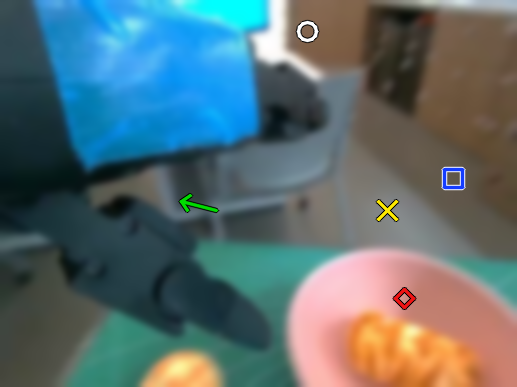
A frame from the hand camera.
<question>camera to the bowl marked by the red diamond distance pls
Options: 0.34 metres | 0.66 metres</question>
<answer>0.34 metres</answer>
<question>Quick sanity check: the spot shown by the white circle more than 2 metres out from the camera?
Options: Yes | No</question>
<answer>Yes</answer>
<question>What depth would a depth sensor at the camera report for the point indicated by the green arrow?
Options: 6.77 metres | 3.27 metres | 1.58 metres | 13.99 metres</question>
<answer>1.58 metres</answer>
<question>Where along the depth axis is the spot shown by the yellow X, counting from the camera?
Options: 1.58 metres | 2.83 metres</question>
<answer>1.58 metres</answer>
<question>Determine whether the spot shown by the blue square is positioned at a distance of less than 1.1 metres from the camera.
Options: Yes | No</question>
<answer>No</answer>
